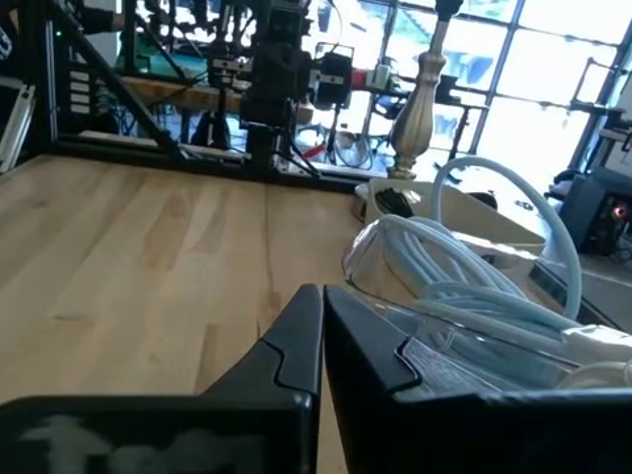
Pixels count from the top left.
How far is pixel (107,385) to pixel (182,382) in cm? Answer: 5.0 centimeters.
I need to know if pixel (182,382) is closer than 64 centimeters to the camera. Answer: Yep.
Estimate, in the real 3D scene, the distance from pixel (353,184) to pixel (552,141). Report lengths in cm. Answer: 442.8 centimeters.
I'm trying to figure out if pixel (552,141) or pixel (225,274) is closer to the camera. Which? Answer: Pixel (225,274).
